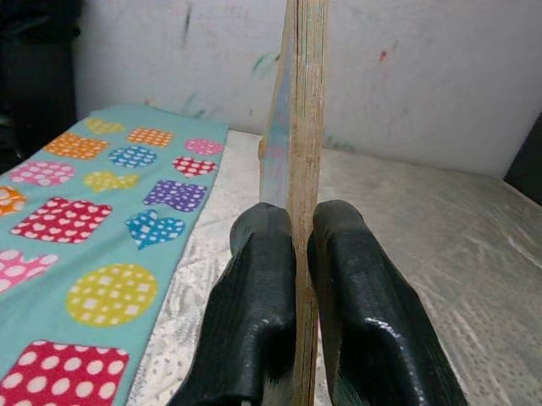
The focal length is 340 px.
- camera-to-spot at pixel (262, 68) distance: 128 cm.
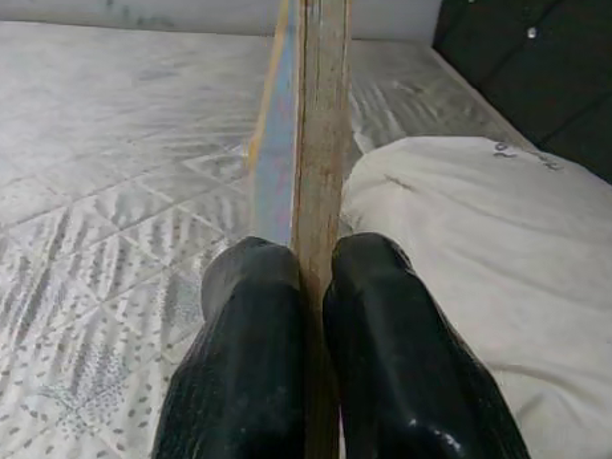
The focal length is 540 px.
- camera-to-spot at pixel (454, 348) distance: 7 cm.
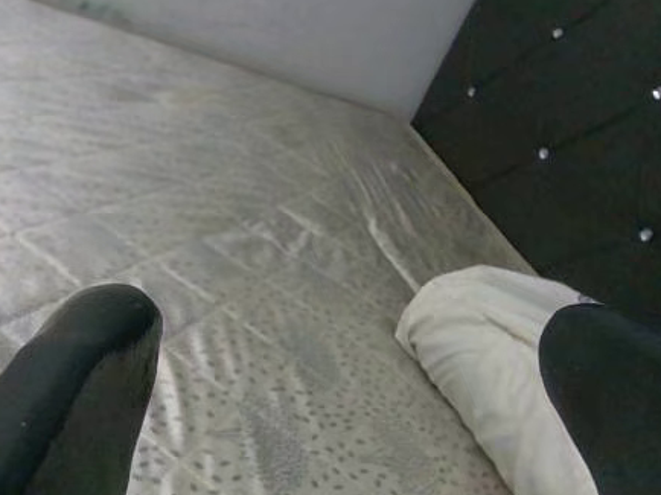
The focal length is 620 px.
- camera-to-spot at pixel (378, 372) distance: 68 cm.
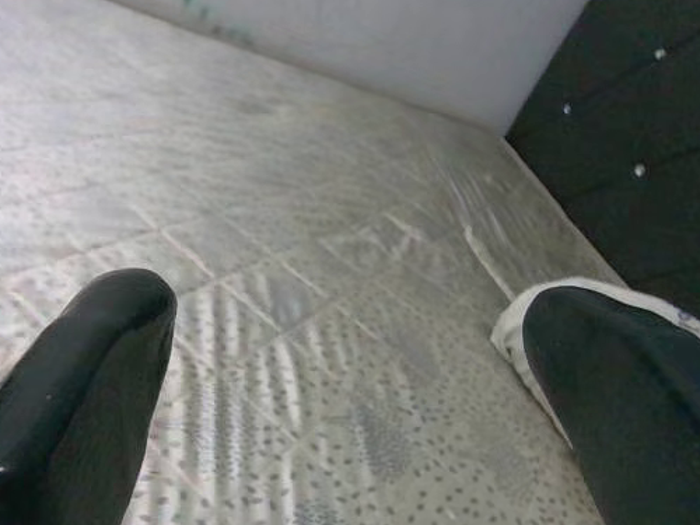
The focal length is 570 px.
- camera-to-spot at pixel (174, 524) distance: 39 cm.
